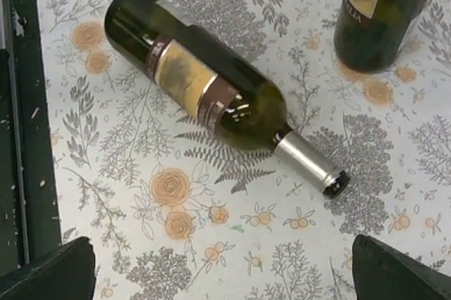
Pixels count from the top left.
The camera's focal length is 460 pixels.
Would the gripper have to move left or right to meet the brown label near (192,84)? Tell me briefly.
It's left for the brown label near (192,84).

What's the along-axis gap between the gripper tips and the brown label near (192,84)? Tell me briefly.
Approx. 10.1 inches.

